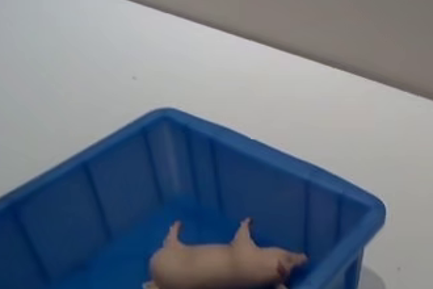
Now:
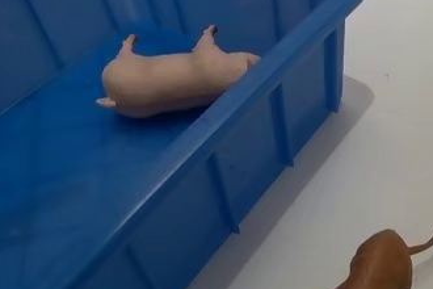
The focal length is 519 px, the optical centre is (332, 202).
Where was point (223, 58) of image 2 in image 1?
[257, 253]
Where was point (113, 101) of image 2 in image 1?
[157, 287]
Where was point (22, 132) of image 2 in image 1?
out of view
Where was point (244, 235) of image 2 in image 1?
out of view
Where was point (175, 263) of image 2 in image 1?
out of view
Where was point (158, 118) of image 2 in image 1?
out of view
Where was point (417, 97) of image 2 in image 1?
out of view
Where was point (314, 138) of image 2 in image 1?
out of view
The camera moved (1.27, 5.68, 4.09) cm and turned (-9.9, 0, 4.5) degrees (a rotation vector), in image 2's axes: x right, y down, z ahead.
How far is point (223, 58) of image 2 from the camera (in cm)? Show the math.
In image 1: (257, 253)
Lens distortion: small
Corrected for the turn = (257, 253) rotated by (9.9, 0, -4.5) degrees = (258, 169)
Parallax in y = 169 - 58 = 111 px
Pixels from centre = 169 - 202 = -33 px
Depth = (focal length · move down - pixels from centre · move ahead) / parallax = (519 · 5.68 - (-33) · 4.09) / 111 = (2947.92 - (-134.97)) / 111 = 3082.89 / 111 = 27.8 cm
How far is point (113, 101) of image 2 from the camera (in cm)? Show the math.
In image 1: (157, 287)
Lens distortion: small
Corrected for the turn = (157, 287) rotated by (9.9, 0, -4.5) degrees = (163, 210)
Parallax in y = 210 - 101 = 109 px
Pixels from centre = 210 - 202 = 8 px
Depth = (focal length · move down - pixels from centre · move ahead) / parallax = (519 · 5.68 - 8 · 4.09) / 109 = (2947.92 - 32.72) / 109 = 2915.2 / 109 = 26.7 cm
